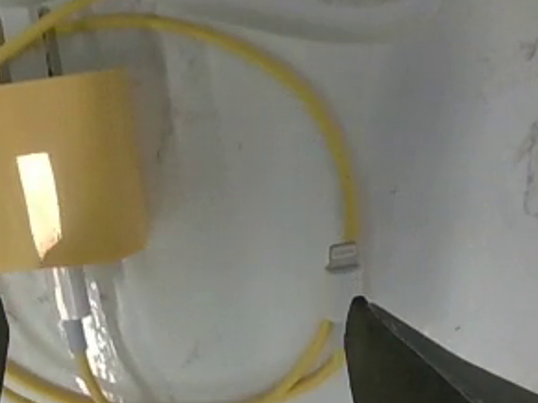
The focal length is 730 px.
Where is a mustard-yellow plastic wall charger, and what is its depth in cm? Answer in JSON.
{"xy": [41, 154], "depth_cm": 15.6}
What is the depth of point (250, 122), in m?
0.174
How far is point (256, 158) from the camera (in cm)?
17.6
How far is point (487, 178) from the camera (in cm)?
16.8
